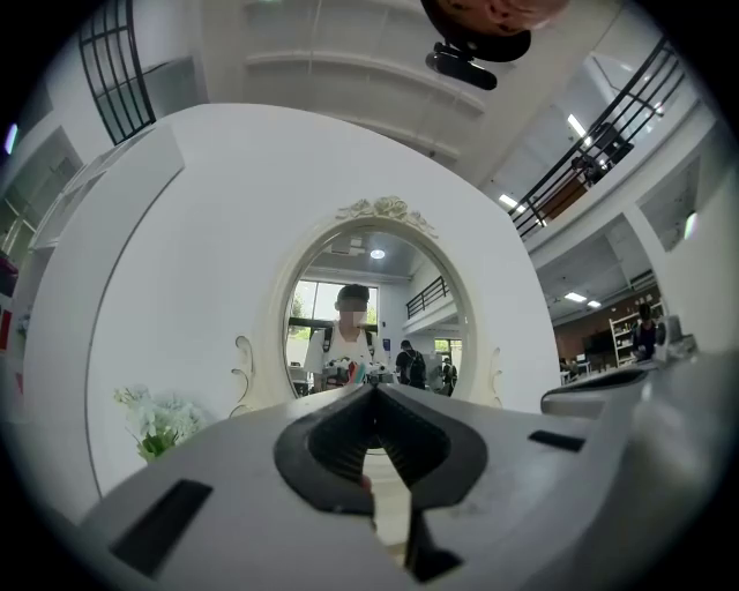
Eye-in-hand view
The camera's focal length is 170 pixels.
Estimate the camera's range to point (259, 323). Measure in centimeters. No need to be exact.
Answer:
The z-distance from the camera to point (259, 323) is 30 centimeters.
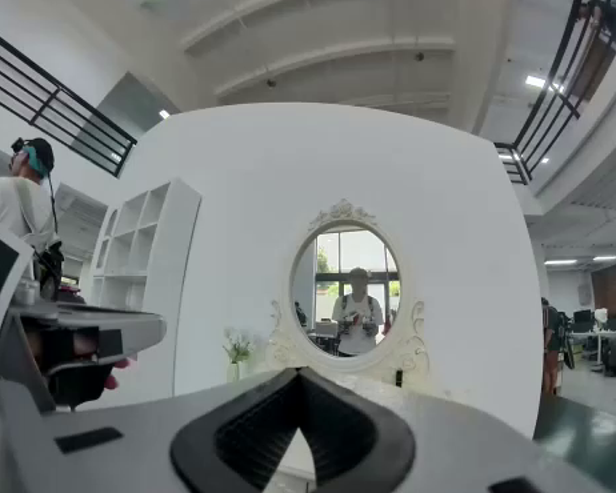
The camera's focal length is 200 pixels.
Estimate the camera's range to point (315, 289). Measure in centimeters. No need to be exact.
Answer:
The z-distance from the camera to point (315, 289) is 87 centimeters.
